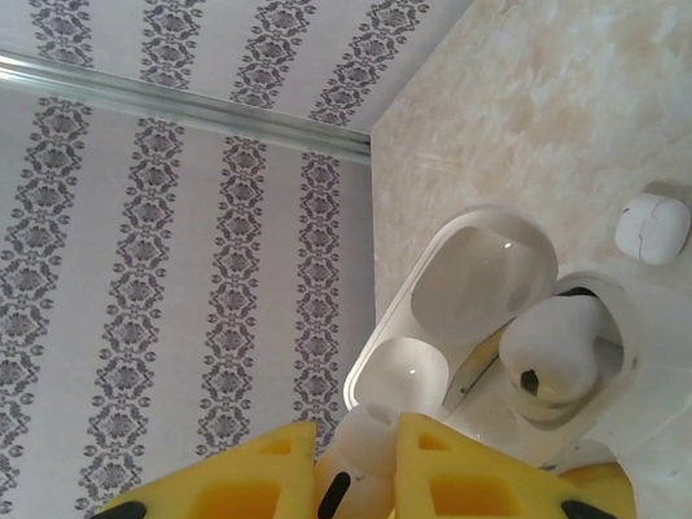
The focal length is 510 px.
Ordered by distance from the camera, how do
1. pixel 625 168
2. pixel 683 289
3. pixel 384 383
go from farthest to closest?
1. pixel 625 168
2. pixel 683 289
3. pixel 384 383

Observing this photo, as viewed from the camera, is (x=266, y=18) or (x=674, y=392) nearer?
(x=674, y=392)

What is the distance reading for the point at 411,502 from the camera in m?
0.064

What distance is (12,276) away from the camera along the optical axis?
26.06 inches

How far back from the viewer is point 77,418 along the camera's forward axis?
0.641 m

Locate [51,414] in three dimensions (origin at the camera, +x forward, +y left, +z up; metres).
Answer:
(0.632, 0.365, -0.192)

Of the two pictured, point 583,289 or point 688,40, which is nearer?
point 583,289

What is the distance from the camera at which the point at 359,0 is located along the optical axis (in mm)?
639

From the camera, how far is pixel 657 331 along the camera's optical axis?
73 millimetres

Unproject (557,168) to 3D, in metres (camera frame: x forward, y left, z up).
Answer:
(0.451, -0.189, 0.081)

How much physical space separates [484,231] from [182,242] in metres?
0.730

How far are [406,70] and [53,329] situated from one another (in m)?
0.606

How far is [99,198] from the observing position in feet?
2.409

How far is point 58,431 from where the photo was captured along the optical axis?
2.063 feet

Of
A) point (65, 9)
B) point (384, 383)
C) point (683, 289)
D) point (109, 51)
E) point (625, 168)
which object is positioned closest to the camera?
point (384, 383)

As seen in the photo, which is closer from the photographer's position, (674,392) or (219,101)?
(674,392)

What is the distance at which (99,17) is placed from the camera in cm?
67.0

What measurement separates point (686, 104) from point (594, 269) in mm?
134

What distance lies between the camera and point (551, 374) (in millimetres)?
76

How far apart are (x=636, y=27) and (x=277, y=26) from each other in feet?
1.489

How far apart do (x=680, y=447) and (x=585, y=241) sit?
0.540 ft

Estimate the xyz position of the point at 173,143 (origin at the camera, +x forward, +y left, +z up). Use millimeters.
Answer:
(803, 273, 184)

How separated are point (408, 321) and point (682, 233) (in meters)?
0.310
